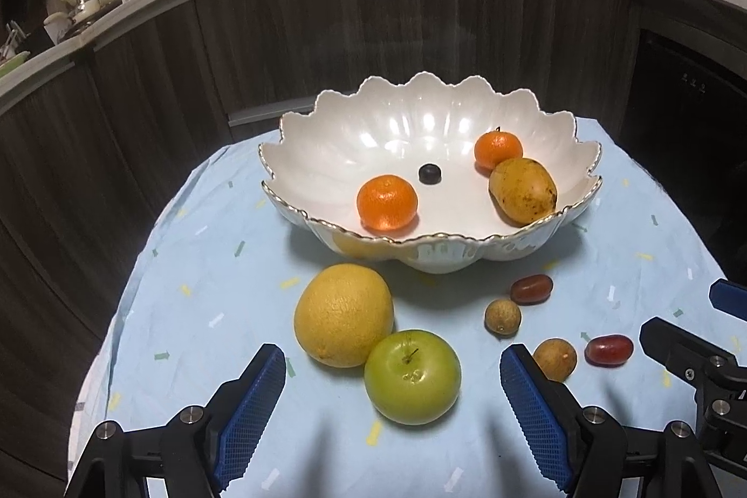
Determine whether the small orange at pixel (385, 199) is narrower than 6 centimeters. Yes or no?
Yes
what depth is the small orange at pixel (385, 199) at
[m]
Roughly 0.235 meters
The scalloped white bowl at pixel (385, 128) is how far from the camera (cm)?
Roughly 34.6 centimeters
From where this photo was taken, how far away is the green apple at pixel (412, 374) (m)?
Roughly 0.142 meters
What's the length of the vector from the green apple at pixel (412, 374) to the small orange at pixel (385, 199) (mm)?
Roughly 133 millimeters
